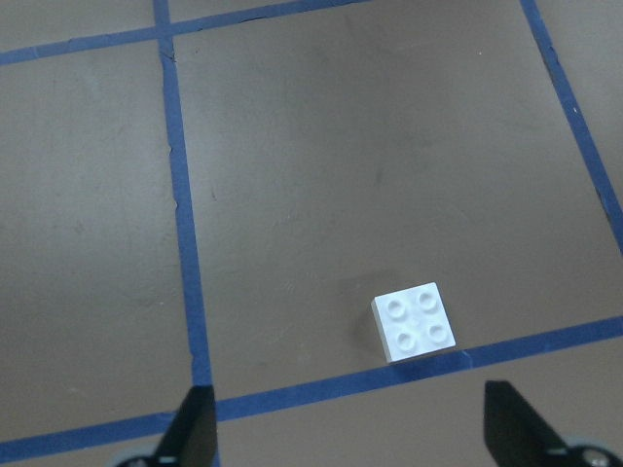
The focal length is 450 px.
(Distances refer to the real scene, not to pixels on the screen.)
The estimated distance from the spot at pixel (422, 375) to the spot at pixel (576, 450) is one hundred twenty-eight millimetres.
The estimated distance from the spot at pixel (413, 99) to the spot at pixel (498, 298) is one hundred twenty-eight millimetres.
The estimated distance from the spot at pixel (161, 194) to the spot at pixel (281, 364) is one hundred twenty millimetres.
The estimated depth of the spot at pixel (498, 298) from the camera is two hundred forty-two millimetres.
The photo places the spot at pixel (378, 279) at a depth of two hundred forty-six millimetres.
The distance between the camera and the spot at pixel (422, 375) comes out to two hundred thirty-one millimetres.
